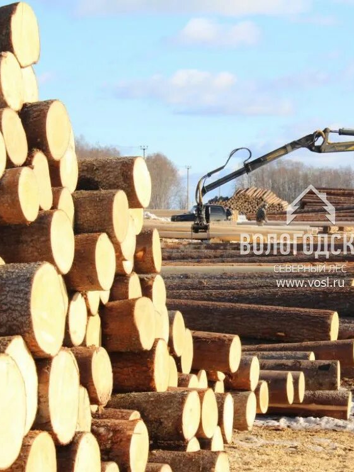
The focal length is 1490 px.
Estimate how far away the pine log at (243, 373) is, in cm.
1201.6
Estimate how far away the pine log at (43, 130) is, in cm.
840.6
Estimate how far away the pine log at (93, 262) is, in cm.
826.6
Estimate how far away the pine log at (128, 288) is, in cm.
957.0
